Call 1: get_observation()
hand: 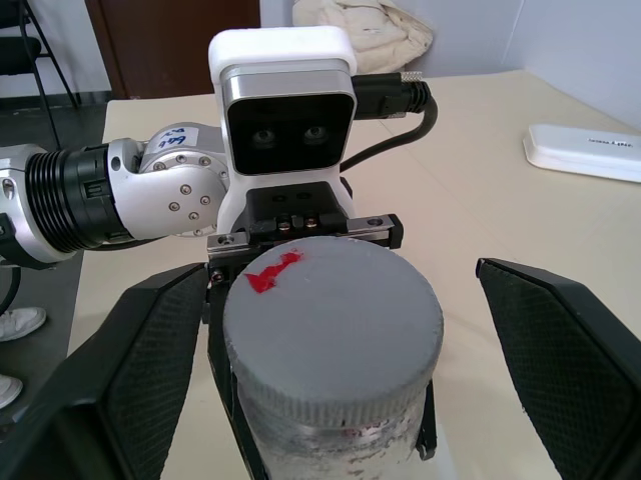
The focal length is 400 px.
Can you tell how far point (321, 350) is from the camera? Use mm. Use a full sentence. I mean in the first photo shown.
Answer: Point (321, 350) lies at roughly 74 millimeters from the camera.
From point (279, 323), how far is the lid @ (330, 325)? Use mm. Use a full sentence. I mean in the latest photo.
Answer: The segment joining point (279, 323) and the lid @ (330, 325) has a length of 10 millimeters.
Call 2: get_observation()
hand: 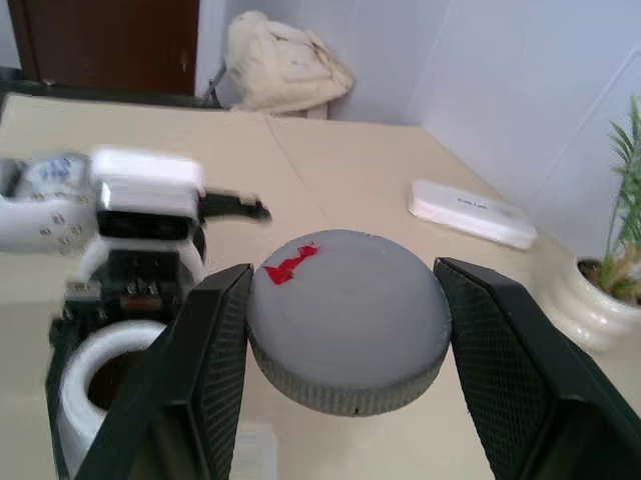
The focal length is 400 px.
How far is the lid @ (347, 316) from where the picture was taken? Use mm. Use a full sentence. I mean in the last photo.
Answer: The distance between the camera and the lid @ (347, 316) comes out to 89 millimeters.
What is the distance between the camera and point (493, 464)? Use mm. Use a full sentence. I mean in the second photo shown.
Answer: Point (493, 464) lies at roughly 70 millimeters from the camera.
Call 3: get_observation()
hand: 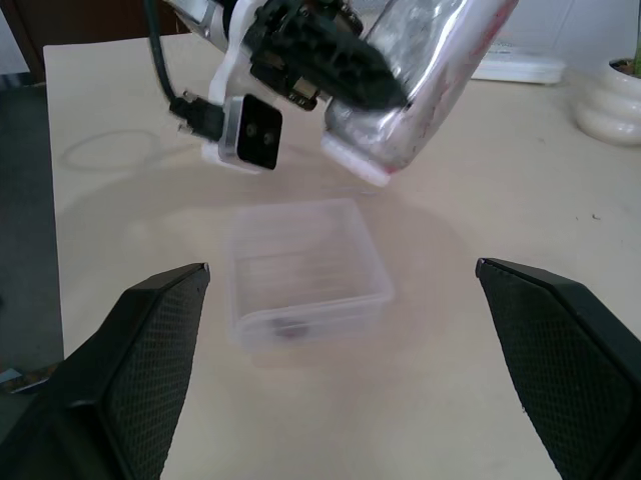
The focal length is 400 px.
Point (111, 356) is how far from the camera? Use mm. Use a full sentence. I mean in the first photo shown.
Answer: Along the camera's viewing axis, point (111, 356) is 60 millimeters out.
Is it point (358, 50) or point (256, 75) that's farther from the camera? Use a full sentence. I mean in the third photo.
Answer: Of point (358, 50) and point (256, 75), the more remote from the camera is point (256, 75).
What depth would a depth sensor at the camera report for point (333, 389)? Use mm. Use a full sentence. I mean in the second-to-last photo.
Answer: Point (333, 389) appears at a camera distance of 77 millimeters.
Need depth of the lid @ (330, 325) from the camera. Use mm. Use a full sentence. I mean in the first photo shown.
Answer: The camera is separated from the lid @ (330, 325) by 77 millimeters.
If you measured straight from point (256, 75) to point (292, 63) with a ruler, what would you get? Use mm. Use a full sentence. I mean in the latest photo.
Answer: The straight-line distance between point (256, 75) and point (292, 63) is 30 millimeters.
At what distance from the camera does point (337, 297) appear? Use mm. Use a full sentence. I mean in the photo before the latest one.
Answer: Point (337, 297) has a depth from the camera of 93 millimeters.
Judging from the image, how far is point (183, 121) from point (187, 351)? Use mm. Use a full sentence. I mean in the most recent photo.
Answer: The distance from point (183, 121) to point (187, 351) is 184 millimeters.
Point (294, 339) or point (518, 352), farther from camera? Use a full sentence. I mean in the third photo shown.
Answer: Seen from the camera, of point (294, 339) and point (518, 352) the further one is point (294, 339).
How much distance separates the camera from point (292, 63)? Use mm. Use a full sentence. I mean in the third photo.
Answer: Point (292, 63) lies at roughly 212 millimeters from the camera.
